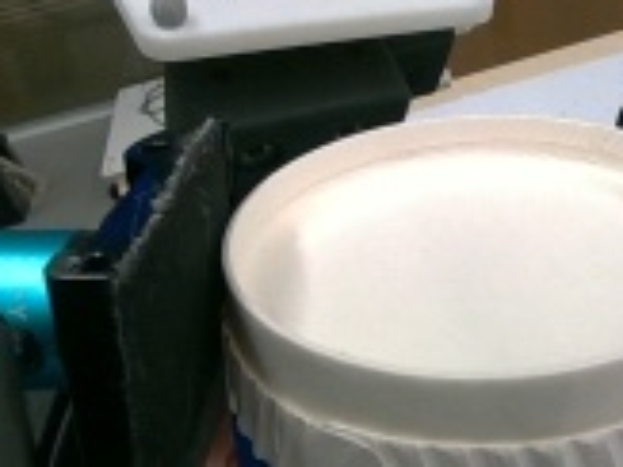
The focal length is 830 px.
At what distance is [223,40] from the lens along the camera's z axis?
13.4 centimetres

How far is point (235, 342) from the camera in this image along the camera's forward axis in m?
0.088

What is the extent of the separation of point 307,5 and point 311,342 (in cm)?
7.8

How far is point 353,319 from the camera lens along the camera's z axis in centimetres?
8.2

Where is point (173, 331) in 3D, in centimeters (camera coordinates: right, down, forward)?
(-1.3, 1.0, 8.5)

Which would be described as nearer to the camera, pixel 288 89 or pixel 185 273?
pixel 185 273

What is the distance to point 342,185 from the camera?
10.4 cm

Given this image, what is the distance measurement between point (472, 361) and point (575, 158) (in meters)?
0.044

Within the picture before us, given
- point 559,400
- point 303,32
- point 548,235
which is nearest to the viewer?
point 559,400

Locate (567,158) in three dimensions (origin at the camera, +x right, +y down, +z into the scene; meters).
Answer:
(0.034, -0.010, 0.107)

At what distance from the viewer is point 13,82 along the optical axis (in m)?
2.530

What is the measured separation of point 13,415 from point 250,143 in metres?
0.090

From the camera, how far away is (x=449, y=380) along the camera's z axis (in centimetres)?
7.0

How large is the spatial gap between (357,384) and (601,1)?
2022mm

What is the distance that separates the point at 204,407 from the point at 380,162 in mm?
39

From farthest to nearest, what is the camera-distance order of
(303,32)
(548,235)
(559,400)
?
(303,32) > (548,235) > (559,400)

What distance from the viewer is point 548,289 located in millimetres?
82

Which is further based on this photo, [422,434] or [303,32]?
[303,32]

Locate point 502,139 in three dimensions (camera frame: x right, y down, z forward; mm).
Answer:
(27, -13, 114)

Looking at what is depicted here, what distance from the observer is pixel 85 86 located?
259.8 centimetres

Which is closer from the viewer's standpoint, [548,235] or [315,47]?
[548,235]

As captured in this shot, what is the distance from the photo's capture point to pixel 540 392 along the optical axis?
0.069 m

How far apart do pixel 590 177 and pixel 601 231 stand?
1.2cm
